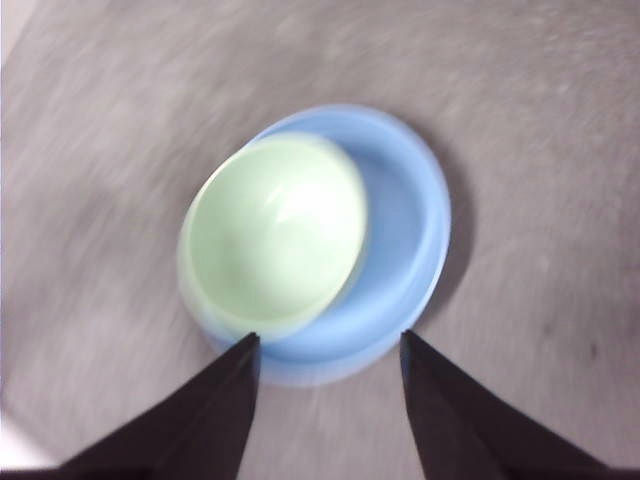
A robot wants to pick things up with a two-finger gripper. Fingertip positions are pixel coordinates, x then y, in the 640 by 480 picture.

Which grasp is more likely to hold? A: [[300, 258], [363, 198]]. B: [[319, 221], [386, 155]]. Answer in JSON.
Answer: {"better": "B", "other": "too_narrow"}

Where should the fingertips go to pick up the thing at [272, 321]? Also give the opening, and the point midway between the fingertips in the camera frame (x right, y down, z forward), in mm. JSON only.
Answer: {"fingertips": [[259, 364], [273, 254]], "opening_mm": 78, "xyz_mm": [-43, 49, 319]}

